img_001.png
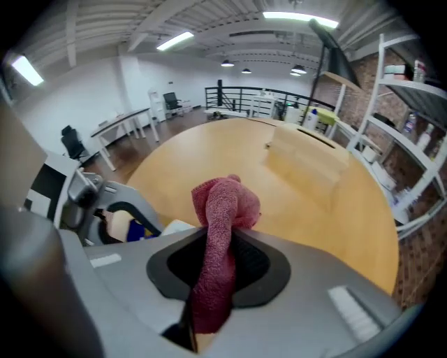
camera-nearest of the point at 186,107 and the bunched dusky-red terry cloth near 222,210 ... The bunched dusky-red terry cloth near 222,210
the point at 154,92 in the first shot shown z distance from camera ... 9 feet
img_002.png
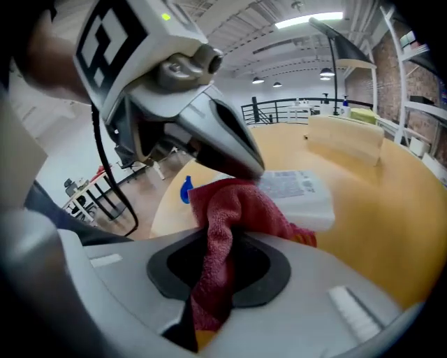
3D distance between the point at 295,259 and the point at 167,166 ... 11 feet
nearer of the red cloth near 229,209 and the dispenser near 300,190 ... The red cloth
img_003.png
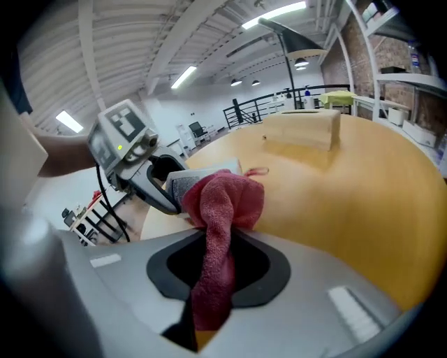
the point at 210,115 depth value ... 15 feet
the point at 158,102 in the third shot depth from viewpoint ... 10 feet
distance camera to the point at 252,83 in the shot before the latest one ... 12 feet
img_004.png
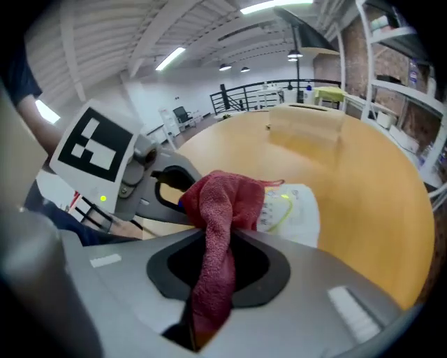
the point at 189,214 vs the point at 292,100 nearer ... The point at 189,214
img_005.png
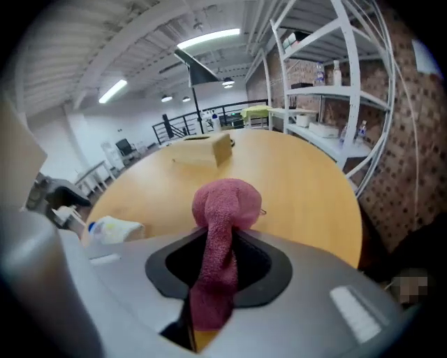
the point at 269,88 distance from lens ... 8 feet
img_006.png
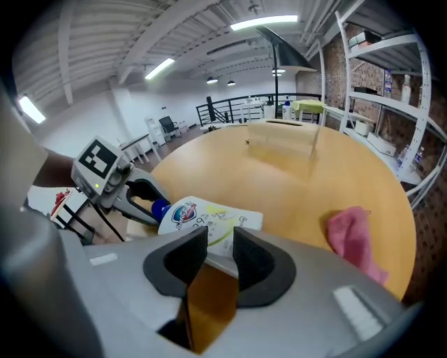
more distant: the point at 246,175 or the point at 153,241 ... The point at 246,175
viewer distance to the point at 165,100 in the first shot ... 10 feet
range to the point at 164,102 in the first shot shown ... 10 feet
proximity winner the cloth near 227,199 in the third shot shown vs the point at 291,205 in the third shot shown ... The cloth near 227,199 in the third shot shown
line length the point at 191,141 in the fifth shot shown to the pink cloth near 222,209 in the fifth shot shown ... 1 foot
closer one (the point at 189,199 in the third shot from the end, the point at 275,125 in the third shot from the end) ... The point at 189,199 in the third shot from the end
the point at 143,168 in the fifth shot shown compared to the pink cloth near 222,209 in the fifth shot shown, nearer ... The pink cloth near 222,209 in the fifth shot shown
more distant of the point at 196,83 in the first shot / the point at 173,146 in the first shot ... The point at 196,83 in the first shot
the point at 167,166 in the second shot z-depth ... 9 feet
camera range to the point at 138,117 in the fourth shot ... 9 feet
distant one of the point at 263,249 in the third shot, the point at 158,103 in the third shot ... The point at 158,103 in the third shot
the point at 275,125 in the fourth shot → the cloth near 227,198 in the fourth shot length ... 1 foot
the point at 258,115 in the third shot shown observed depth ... 11 feet
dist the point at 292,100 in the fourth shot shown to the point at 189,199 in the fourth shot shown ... 2 feet
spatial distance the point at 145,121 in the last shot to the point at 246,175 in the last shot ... 15 feet
